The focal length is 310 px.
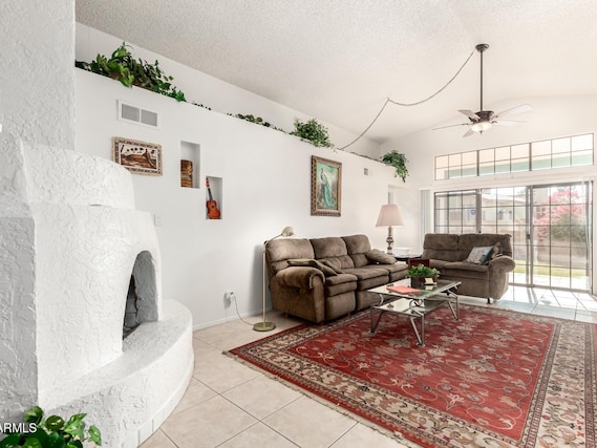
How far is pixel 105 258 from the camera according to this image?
1628 mm

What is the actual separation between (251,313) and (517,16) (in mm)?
4389

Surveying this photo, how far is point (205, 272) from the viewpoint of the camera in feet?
11.3

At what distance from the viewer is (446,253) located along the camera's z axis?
5.39 m

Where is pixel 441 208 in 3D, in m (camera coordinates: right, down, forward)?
(3.04, -0.34, 6.65)

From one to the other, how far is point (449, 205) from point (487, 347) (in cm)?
425

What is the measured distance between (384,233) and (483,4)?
13.8 ft

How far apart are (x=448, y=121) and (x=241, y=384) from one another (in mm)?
6292

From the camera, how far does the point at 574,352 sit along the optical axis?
107 inches

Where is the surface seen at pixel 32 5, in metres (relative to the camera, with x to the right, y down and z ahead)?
(-1.33, -1.09, 1.55)

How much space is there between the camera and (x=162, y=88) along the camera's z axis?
307 centimetres

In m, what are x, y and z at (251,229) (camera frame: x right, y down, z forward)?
(-0.60, 0.07, 3.96)

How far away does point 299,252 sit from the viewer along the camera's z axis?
4.14 meters

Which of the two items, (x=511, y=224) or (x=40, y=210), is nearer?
(x=40, y=210)

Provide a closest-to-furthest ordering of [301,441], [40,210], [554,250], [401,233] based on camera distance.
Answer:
[40,210] < [301,441] < [554,250] < [401,233]

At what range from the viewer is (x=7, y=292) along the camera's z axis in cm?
124

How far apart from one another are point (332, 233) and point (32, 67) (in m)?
4.31

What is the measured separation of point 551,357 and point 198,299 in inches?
130

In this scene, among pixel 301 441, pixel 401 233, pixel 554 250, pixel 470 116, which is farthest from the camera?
pixel 401 233

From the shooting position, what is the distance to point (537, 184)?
5448mm

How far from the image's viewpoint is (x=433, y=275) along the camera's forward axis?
137 inches

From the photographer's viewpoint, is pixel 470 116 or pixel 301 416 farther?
pixel 470 116

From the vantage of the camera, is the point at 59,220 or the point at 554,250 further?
the point at 554,250
